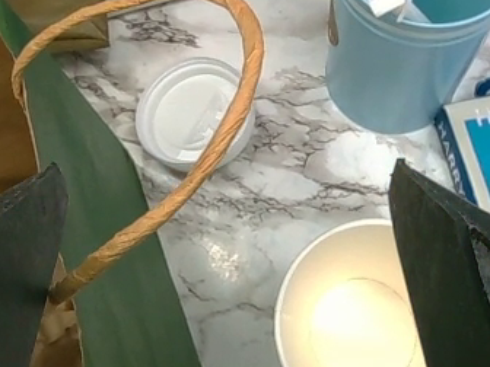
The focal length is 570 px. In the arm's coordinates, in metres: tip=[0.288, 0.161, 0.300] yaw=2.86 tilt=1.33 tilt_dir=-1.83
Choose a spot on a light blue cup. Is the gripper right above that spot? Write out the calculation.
Light blue cup: pixel (393, 73)
Spot straight below the gripper: (271, 316)
Offset right in the picture ≈ 0.086 m
Offset up in the picture ≈ 0.135 m
Picture right, in the arm's axes = (cos(yaw), sin(yaw)) = (cos(2.86), sin(2.86)) = (-0.961, 0.278)
Picture up, in the arm's axes = (-sin(yaw), cos(yaw)) = (-0.278, -0.961)
Move = offset right × picture right + offset up × picture up = 0.086 × (-0.961, 0.278) + 0.135 × (-0.278, -0.961) = (-0.120, -0.106) m
Target = tip + move = (0.288, 0.161) + (-0.120, -0.106) = (0.168, 0.055) m
Distance to move = √((-0.120)² + (-0.106)²) = 0.160 m
Lined up (within 0.02 m)? 0.160 ≥ 0.02, so no
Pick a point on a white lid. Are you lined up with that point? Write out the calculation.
White lid: pixel (181, 109)
Spot straight below the gripper: (271, 316)
Offset right in the picture ≈ -0.067 m
Offset up in the picture ≈ 0.153 m
Picture right, in the arm's axes = (cos(yaw), sin(yaw)) = (cos(2.86), sin(2.86)) = (-0.961, 0.278)
Picture up, in the arm's axes = (-sin(yaw), cos(yaw)) = (-0.278, -0.961)
Move = offset right × picture right + offset up × picture up = -0.067 × (-0.961, 0.278) + 0.153 × (-0.278, -0.961) = (0.022, -0.166) m
Target = tip + move = (0.288, 0.161) + (0.022, -0.166) = (0.310, -0.005) m
Distance to move = √(0.022² + (-0.166)²) = 0.167 m
Lined up (within 0.02 m)? 0.167 ≥ 0.02, so no
